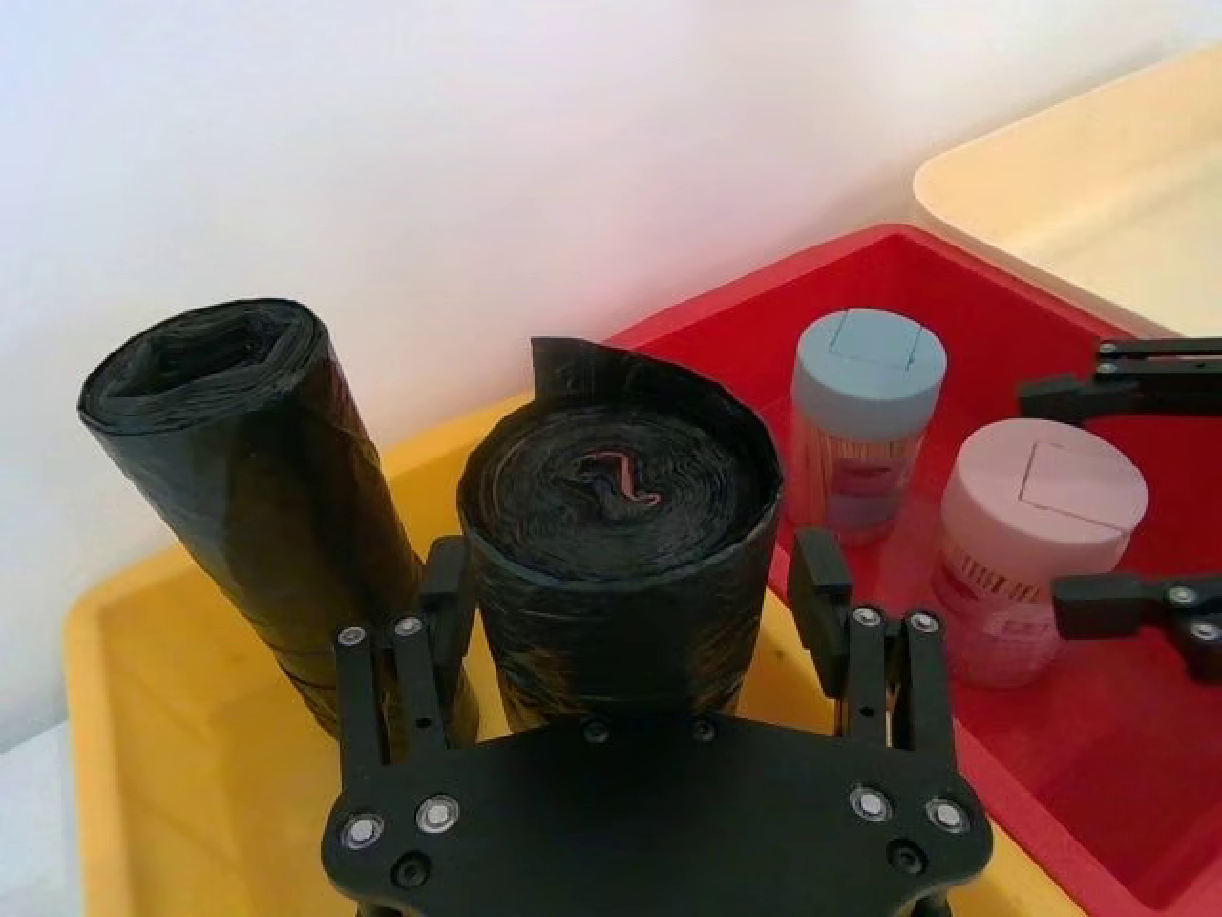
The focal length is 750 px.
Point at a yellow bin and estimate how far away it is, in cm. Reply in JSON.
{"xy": [115, 658], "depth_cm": 21.9}
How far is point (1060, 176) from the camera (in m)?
0.425
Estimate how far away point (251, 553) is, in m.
0.159
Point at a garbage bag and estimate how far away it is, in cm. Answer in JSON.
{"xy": [617, 516], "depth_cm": 10.8}
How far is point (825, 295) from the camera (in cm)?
33.2
